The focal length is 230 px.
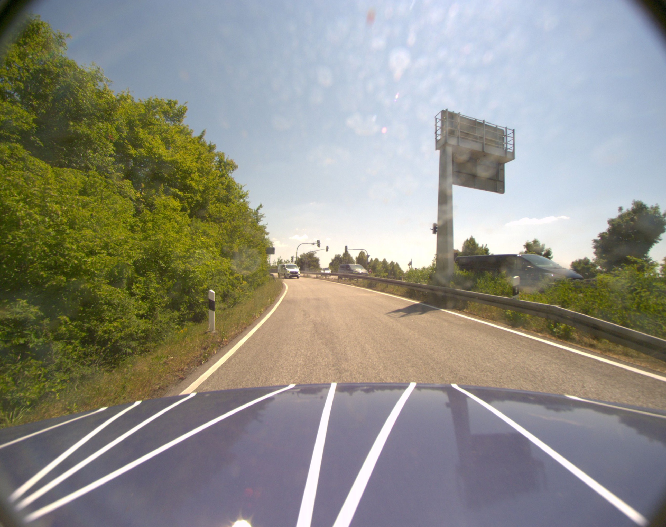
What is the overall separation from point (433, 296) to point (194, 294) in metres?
8.23

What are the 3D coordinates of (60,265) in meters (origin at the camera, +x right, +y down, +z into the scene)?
(-4.15, -0.01, 3.54)

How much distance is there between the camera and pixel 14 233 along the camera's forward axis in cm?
327

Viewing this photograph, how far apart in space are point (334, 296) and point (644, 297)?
1024 cm

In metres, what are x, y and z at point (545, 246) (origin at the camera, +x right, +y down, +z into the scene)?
(34.45, -3.19, 38.11)

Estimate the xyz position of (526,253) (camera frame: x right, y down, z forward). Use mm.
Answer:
(31996, -2186, 39030)

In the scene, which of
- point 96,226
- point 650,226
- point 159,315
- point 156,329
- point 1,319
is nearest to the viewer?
point 1,319

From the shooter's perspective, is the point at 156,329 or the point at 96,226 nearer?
the point at 96,226

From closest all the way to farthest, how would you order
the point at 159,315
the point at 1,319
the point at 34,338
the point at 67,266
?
the point at 1,319 → the point at 34,338 → the point at 67,266 → the point at 159,315

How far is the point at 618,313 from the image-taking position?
4.87 meters

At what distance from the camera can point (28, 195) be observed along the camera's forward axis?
114 inches

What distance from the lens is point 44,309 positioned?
3.43 metres

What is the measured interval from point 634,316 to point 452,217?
21.5 feet

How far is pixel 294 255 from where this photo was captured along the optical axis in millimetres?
41392

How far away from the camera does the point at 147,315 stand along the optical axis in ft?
15.9

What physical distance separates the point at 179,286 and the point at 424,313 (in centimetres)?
732

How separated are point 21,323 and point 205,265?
3471 millimetres

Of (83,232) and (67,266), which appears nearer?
(67,266)

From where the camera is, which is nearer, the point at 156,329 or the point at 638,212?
the point at 156,329

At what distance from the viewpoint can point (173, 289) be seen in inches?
213

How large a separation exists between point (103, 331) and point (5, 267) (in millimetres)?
1583

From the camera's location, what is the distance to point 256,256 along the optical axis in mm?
11523

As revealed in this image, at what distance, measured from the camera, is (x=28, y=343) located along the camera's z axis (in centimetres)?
294
